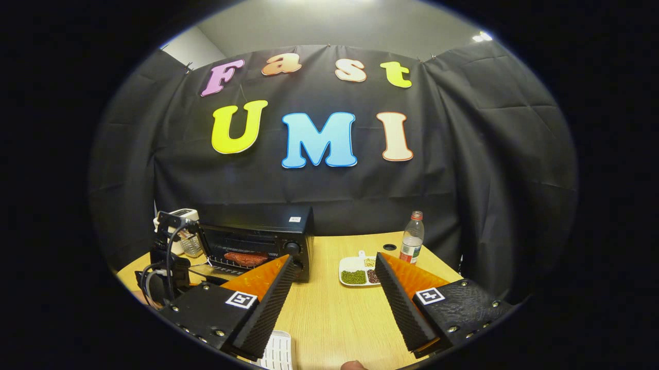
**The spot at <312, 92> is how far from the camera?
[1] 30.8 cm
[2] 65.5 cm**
2

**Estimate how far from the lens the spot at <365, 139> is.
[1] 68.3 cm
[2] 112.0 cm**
1

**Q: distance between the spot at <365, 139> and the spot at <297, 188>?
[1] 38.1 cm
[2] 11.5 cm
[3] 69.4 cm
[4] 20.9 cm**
1

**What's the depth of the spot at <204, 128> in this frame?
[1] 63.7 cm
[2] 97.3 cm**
1

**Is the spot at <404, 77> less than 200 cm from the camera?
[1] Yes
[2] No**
1

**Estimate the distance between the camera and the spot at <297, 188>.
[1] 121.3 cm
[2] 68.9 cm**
2

